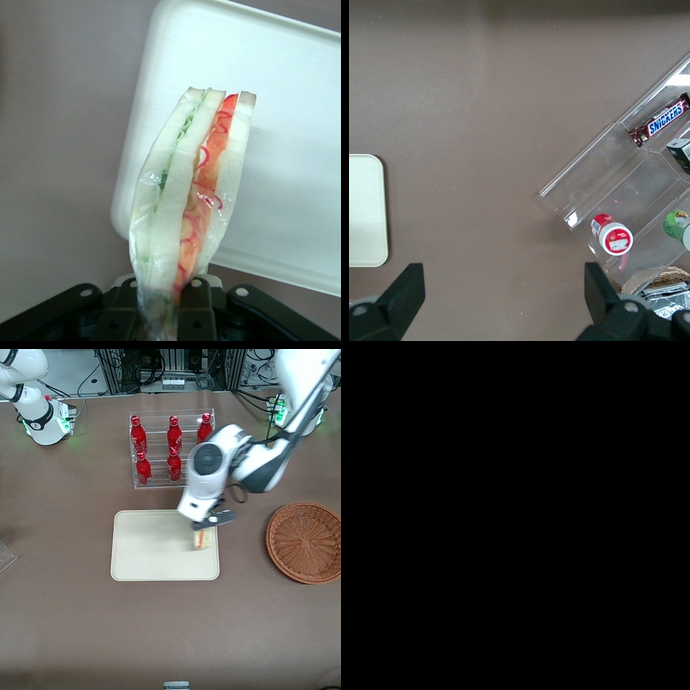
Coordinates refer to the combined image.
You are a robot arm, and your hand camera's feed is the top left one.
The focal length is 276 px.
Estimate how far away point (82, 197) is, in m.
0.319
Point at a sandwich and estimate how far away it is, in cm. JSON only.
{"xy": [192, 192], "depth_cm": 12.8}
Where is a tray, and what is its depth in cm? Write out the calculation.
Position in the image: (320, 142)
Edges: (256, 274), (320, 29)
Span in pixels = sqrt((320 - 256)**2 + (274 - 29)**2) = 253 px
Real span ~ 27.4 cm
Depth = focal length * real span / span in pixels = 276 * 27.4 / 253 = 29.9 cm
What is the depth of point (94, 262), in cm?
33.9
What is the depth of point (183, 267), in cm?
11.3
